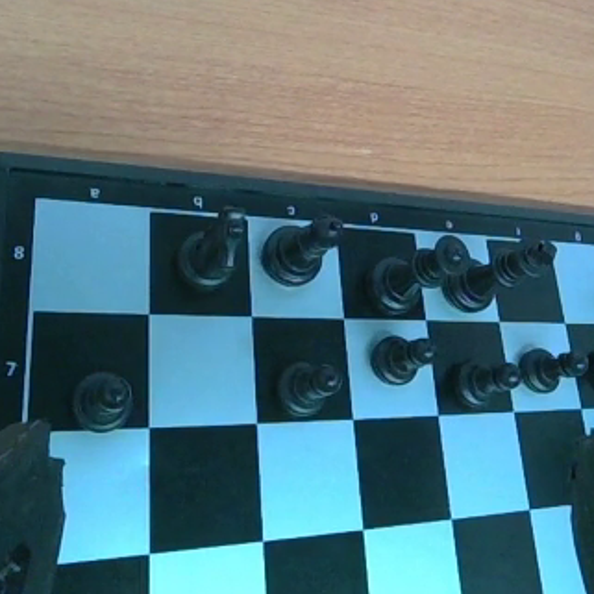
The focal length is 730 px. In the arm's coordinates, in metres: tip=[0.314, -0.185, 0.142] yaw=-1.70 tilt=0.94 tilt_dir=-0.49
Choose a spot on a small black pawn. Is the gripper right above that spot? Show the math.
Small black pawn: pixel (102, 398)
Going straight down, the gripper lands at: (128, 502)
Gap right in the picture ≈ -0.013 m
Gap up in the picture ≈ 0.023 m
Picture right, in the arm's axes = (cos(yaw), sin(yaw)) = (cos(-1.70), sin(-1.70)) = (-0.129, -0.992)
Picture up, in the arm's axes = (-sin(yaw), cos(yaw)) = (0.992, -0.129)
Move = gap right × picture right + gap up × picture up = -0.013 × (-0.129, -0.992) + 0.023 × (0.992, -0.129) = (0.024, 0.010) m
Goal = tip + move = (0.314, -0.185) + (0.024, 0.010) = (0.338, -0.175) m
Length of the move = √(0.024² + 0.010²) = 0.026 m
Lined up (within 0.02 m)? 0.026 ≥ 0.02, so no
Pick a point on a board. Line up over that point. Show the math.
Board: pixel (398, 519)
Going straight down, the gripper lands at: (128, 502)
Gap right in the picture ≈ 0.082 m
Gap up in the picture ≈ -0.002 m
Picture right, in the arm's axes = (cos(yaw), sin(yaw)) = (cos(-1.70), sin(-1.70)) = (-0.129, -0.992)
Picture up, in the arm's axes = (-sin(yaw), cos(yaw)) = (0.992, -0.129)
Move = gap right × picture right + gap up × picture up = 0.082 × (-0.129, -0.992) + (-0.002) × (0.992, -0.129) = (-0.013, -0.081) m
Goal = tip + move = (0.314, -0.185) + (-0.013, -0.081) = (0.301, -0.266) m
Length of the move = √((-0.013)² + (-0.081)²) = 0.082 m
Already lined up (within 0.02 m)? 0.082 ≥ 0.02, so no
